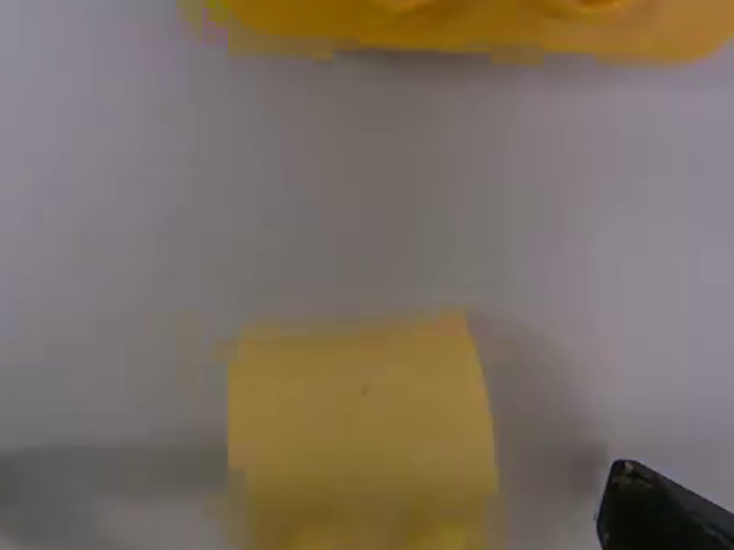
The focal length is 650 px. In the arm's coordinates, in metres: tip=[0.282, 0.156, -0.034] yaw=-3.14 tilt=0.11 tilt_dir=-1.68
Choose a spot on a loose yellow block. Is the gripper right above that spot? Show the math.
Loose yellow block: at (362, 414)
Going straight down, the gripper lands at: (287, 501)
Offset right in the image: about 0.008 m
Offset up in the image: about 0.024 m
Image right, in the arm's axes = (cos(yaw), sin(yaw)) = (cos(-3.14), sin(-3.14)) = (-1.000, -0.002)
Image up, in the arm's axes = (-sin(yaw), cos(yaw)) = (0.002, -1.000)
Move = offset right * image right + offset up * image up = 0.008 * (-1.000, -0.002) + 0.024 * (0.002, -1.000) = (-0.008, -0.024) m
Goal = tip + move = (0.282, 0.156) + (-0.008, -0.024) = (0.274, 0.132) m
Distance to move = sqrt((-0.008)^2 + (-0.024)^2) = 0.025 m
Lined up (within 0.02 m)? 0.025 >= 0.02, so no
